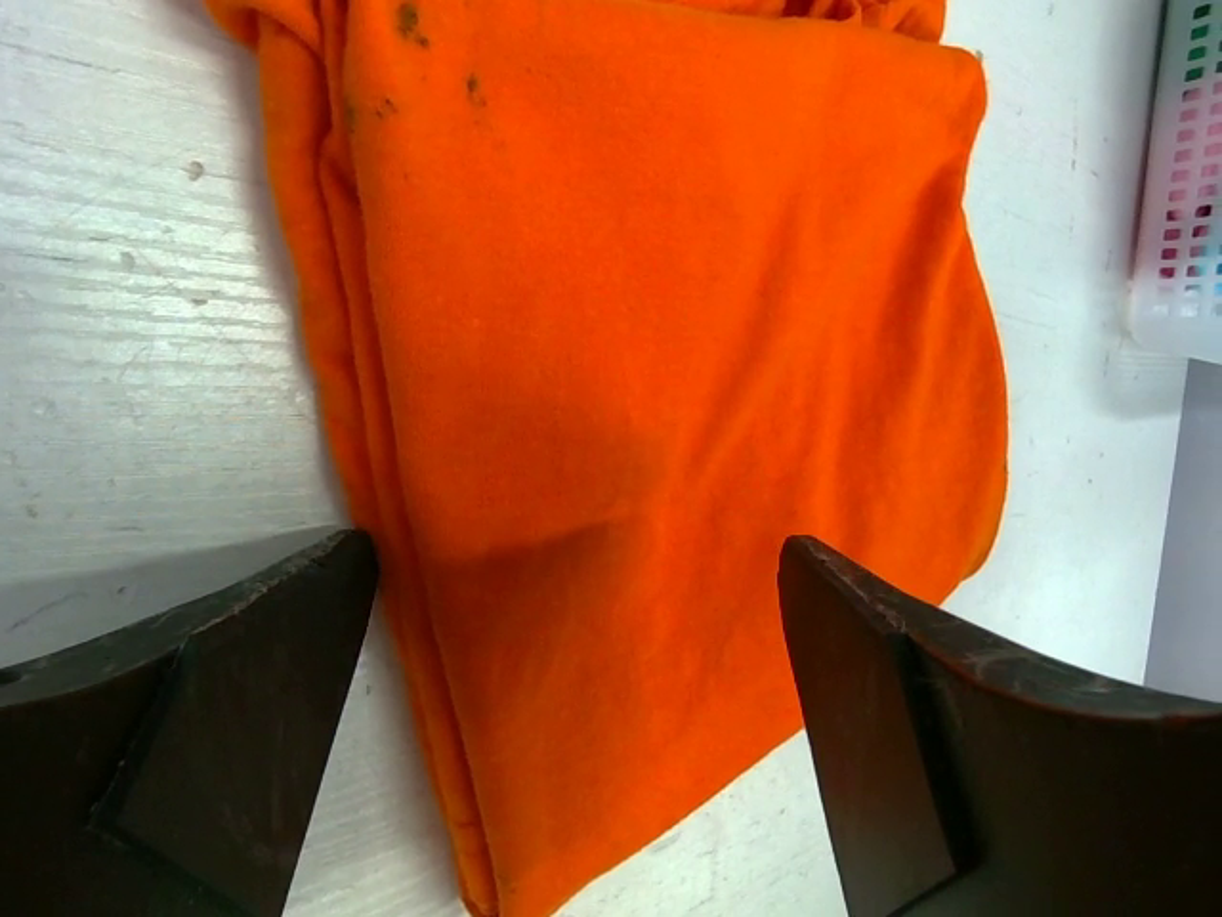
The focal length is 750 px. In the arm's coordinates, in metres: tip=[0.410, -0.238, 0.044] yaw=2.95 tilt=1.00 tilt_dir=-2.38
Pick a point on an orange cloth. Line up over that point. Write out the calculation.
Orange cloth: at (646, 319)
Spot straight below the gripper: (546, 543)
Error right in the image ≈ 0.026 m
Error up in the image ≈ 0.047 m
Image right, in the arm's axes = (cos(yaw), sin(yaw)) = (cos(2.95), sin(2.95)) = (-0.982, 0.190)
Image up, in the arm's axes = (-sin(yaw), cos(yaw)) = (-0.190, -0.982)
Move = error right × image right + error up × image up = 0.026 × (-0.982, 0.190) + 0.047 × (-0.190, -0.982) = (-0.034, -0.041) m
New position = tip + move = (0.410, -0.238) + (-0.034, -0.041) = (0.376, -0.279) m
Distance to move = √((-0.034)² + (-0.041)²) = 0.053 m
Already lined up (within 0.02 m)? 0.053 ≥ 0.02, so no
